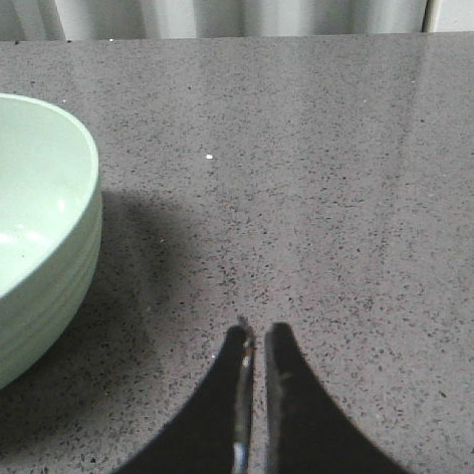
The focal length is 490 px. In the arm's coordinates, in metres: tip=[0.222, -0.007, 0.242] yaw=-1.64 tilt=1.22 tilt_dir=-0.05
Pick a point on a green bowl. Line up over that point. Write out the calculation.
Green bowl: at (15, 195)
Where the gripper would land: below the picture
Error right in the picture ~ -0.154 m
Error up in the picture ~ 0.187 m
Picture right, in the arm's axes = (cos(yaw), sin(yaw)) = (cos(-1.64), sin(-1.64)) = (-0.069, -0.998)
Picture up, in the arm's axes = (-sin(yaw), cos(yaw)) = (0.998, -0.069)
Move = error right * picture right + error up * picture up = -0.154 * (-0.069, -0.998) + 0.187 * (0.998, -0.069) = (0.197, 0.141) m
Target = tip + move = (0.222, -0.007) + (0.197, 0.141) = (0.419, 0.134) m
Distance to move = sqrt(0.197**2 + 0.141**2) = 0.242 m
Lined up before moving (within 0.02 m)? 0.242 >= 0.02, so no
